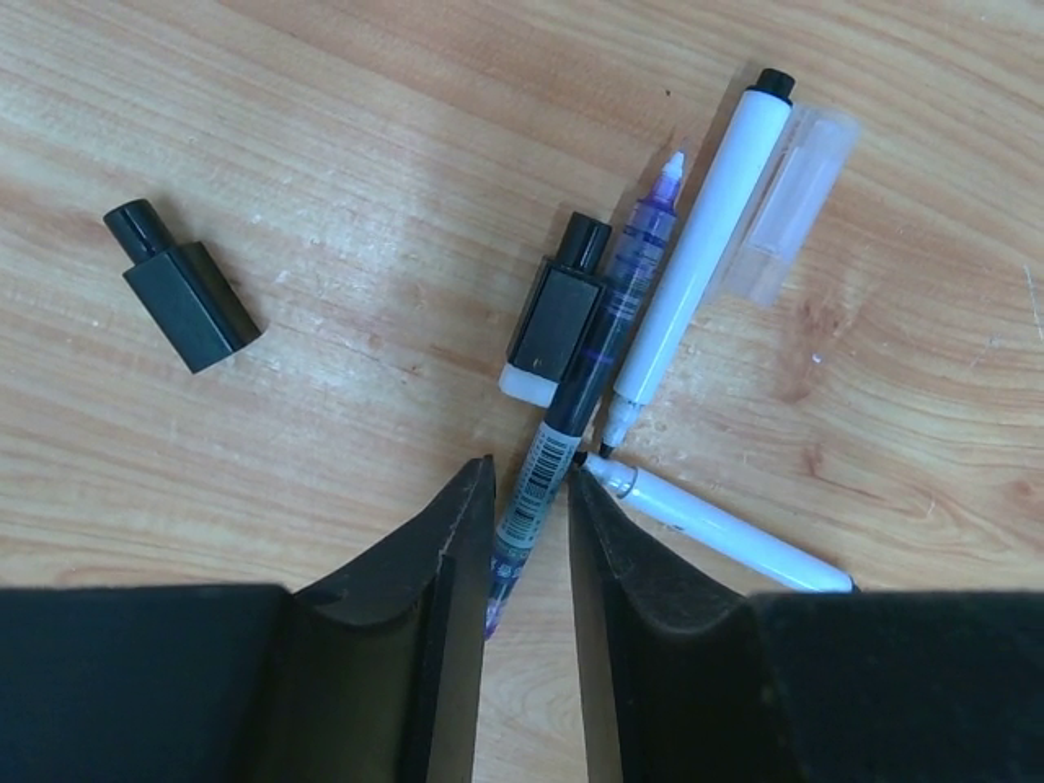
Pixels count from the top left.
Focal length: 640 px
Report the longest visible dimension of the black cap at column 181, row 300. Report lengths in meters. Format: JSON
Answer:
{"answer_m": 0.033}
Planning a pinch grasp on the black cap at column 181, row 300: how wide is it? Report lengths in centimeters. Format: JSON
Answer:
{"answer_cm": 1.6}
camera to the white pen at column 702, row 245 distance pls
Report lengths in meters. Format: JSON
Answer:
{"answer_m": 0.131}
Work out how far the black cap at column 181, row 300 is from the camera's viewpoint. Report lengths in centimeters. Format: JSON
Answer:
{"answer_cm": 12.3}
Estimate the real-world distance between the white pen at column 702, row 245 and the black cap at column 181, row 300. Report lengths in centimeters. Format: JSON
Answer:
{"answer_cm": 10.4}
